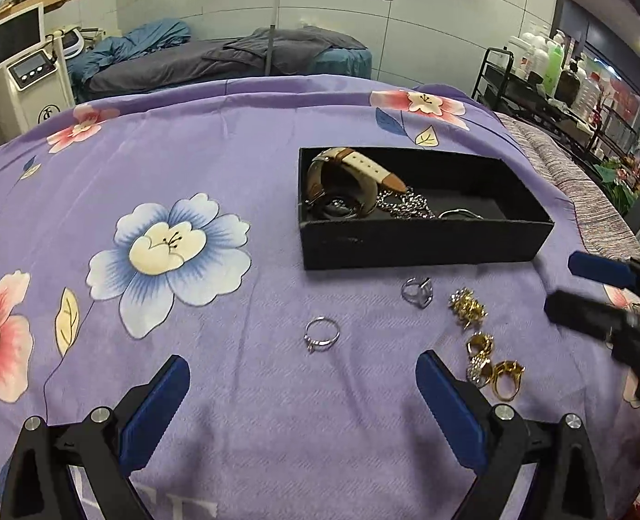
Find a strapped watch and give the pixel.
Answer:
(350, 179)

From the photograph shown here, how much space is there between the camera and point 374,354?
149mm

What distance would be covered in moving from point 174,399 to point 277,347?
0.070 m

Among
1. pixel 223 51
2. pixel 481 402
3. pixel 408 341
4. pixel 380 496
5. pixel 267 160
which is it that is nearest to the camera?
pixel 481 402

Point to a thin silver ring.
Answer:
(322, 334)

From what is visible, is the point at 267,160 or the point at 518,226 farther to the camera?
the point at 267,160

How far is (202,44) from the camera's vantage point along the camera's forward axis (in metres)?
1.074

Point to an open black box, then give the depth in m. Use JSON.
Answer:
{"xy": [424, 244], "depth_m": 0.176}

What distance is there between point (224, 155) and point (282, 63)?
0.621 meters

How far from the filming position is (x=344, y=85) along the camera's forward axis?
0.422 meters

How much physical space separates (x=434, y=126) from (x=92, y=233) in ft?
1.337

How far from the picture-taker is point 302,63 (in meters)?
0.696

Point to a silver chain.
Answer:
[405,202]

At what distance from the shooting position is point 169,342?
0.146 metres

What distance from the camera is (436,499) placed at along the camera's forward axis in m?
0.093

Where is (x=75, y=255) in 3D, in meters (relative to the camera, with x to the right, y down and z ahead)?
(-0.215, -0.008, 0.181)

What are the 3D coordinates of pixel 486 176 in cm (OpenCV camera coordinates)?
(16.6, -8.4, 23.9)

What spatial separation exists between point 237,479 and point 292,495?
0.027 metres

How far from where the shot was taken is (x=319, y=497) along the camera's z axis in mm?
98

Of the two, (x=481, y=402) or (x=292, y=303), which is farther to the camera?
(x=292, y=303)

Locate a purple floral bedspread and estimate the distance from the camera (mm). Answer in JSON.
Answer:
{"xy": [211, 147], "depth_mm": 296}

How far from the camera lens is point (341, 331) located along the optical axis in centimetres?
15.9
